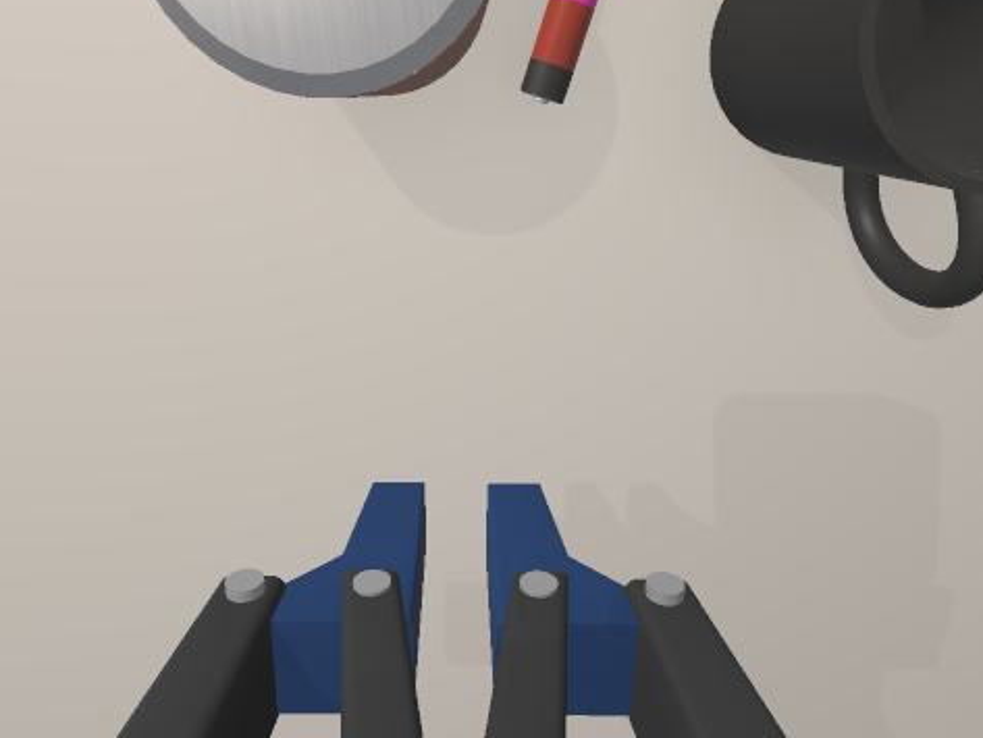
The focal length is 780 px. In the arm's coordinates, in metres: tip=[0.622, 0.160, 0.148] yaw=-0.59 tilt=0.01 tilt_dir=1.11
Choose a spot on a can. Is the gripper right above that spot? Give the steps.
Can: pixel (325, 7)
Spot straight below the gripper: (459, 287)
Error right in the picture ≈ -0.023 m
Error up in the picture ≈ 0.078 m
Picture right, in the arm's axes = (cos(yaw), sin(yaw)) = (cos(-0.59), sin(-0.59)) = (0.831, -0.556)
Picture up, in the arm's axes = (-sin(yaw), cos(yaw)) = (0.556, 0.831)
Move = error right × picture right + error up × picture up = -0.023 × (0.831, -0.556) + 0.078 × (0.556, 0.831) = (0.024, 0.078) m
Goal = tip + move = (0.622, 0.160) + (0.024, 0.078) = (0.646, 0.238) m
Length of the move = √(0.024² + 0.078²) = 0.082 m
Lined up (within 0.02 m)? 0.082 ≥ 0.02, so no
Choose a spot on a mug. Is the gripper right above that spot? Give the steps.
Mug: pixel (830, 98)
Spot straight below the gripper: (459, 287)
Error right in the picture ≈ 0.083 m
Error up in the picture ≈ 0.064 m
Picture right, in the arm's axes = (cos(yaw), sin(yaw)) = (cos(-0.59), sin(-0.59)) = (0.831, -0.556)
Picture up, in the arm's axes = (-sin(yaw), cos(yaw)) = (0.556, 0.831)
Move = error right × picture right + error up × picture up = 0.083 × (0.831, -0.556) + 0.064 × (0.556, 0.831) = (0.105, 0.007) m
Goal = tip + move = (0.622, 0.160) + (0.105, 0.007) = (0.727, 0.167) m
Length of the move = √(0.105² + 0.007²) = 0.105 m
Lined up (within 0.02 m)? 0.105 ≥ 0.02, so no
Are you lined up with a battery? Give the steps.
Battery: pixel (568, 19)
Spot straight below the gripper: (459, 287)
Error right in the picture ≈ 0.032 m
Error up in the picture ≈ 0.085 m
Picture right, in the arm's axes = (cos(yaw), sin(yaw)) = (cos(-0.59), sin(-0.59)) = (0.831, -0.556)
Picture up, in the arm's axes = (-sin(yaw), cos(yaw)) = (0.556, 0.831)
Move = error right × picture right + error up × picture up = 0.032 × (0.831, -0.556) + 0.085 × (0.556, 0.831) = (0.074, 0.053) m
Goal = tip + move = (0.622, 0.160) + (0.074, 0.053) = (0.696, 0.213) m
Length of the move = √(0.074² + 0.053²) = 0.091 m
Lined up (within 0.02 m)? 0.091 ≥ 0.02, so no
